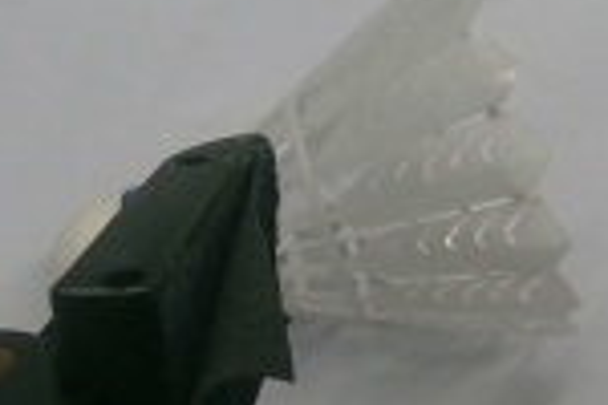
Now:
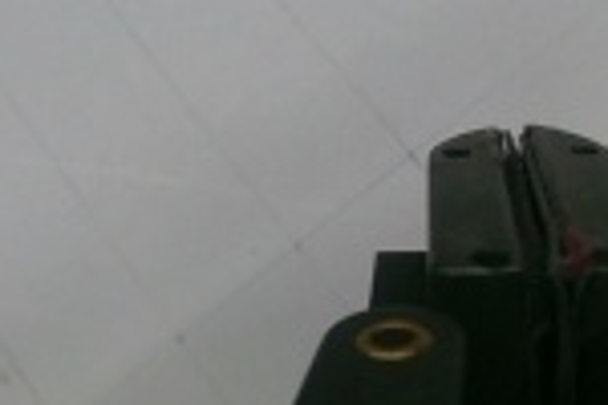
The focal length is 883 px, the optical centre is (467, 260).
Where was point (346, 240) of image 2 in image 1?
out of view
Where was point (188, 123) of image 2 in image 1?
out of view
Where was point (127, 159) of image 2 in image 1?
out of view
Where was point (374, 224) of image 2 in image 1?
out of view
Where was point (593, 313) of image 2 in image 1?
on the gripper
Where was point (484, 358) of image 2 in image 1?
on the gripper
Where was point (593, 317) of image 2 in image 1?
on the gripper
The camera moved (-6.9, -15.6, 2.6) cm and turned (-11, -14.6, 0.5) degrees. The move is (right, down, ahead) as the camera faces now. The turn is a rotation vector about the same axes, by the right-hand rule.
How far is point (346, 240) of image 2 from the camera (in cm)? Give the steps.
In image 1: out of view, so can't triangulate
Depth by eye ≈ 18.1 cm
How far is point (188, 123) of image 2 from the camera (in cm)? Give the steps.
In image 1: out of view, so can't triangulate
Depth by eye ≈ 19.0 cm
